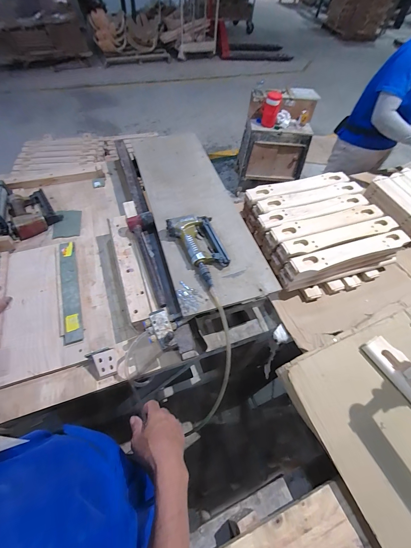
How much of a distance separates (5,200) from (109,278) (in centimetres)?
61.4

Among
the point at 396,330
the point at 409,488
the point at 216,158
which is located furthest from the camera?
the point at 216,158

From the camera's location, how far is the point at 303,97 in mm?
1829

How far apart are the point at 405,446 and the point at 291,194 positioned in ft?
2.832

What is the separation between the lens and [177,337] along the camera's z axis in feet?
2.057

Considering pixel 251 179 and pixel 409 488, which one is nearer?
pixel 409 488

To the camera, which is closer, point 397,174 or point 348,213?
point 348,213

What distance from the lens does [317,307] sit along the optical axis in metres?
0.909

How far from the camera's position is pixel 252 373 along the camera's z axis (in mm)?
1393

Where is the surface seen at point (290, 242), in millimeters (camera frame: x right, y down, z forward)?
(307, -113, 891)

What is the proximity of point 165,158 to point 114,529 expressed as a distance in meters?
1.055

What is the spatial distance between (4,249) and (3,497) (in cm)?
87.7

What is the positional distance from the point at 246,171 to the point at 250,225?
4.077 ft

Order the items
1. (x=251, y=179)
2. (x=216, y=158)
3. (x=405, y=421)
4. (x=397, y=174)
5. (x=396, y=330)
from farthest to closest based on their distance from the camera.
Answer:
(x=216, y=158) → (x=251, y=179) → (x=397, y=174) → (x=396, y=330) → (x=405, y=421)

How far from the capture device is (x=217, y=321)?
0.865 m

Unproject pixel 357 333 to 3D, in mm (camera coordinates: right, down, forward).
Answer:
(460, 180, 750)

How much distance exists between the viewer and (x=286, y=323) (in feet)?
2.883

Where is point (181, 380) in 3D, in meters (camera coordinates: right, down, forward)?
(-0.111, 0.499, 1.158)

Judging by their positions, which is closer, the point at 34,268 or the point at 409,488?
the point at 409,488

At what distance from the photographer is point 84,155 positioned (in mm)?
2054

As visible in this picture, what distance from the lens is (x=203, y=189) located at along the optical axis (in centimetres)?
89.2

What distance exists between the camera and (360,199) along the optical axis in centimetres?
102.9

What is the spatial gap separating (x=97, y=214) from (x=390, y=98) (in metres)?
1.368
